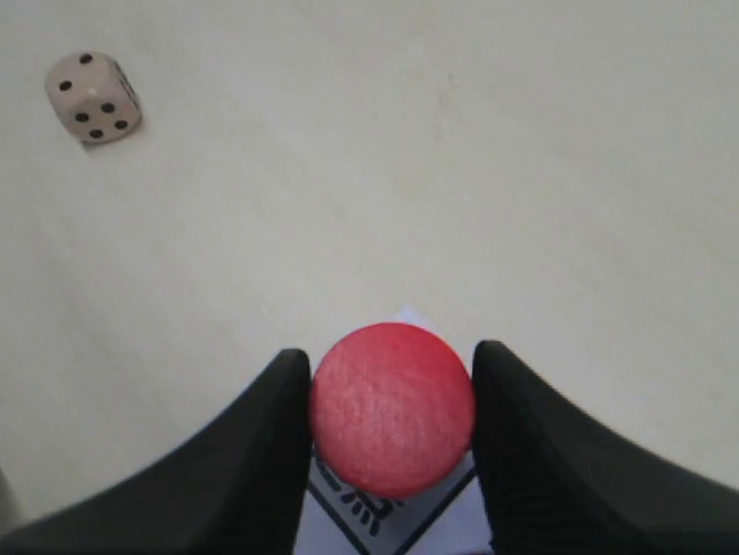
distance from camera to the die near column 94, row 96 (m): 0.248
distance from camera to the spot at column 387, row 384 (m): 0.116
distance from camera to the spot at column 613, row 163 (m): 0.241
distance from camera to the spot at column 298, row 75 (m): 0.278
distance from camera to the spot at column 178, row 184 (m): 0.255
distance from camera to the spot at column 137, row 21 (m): 0.304
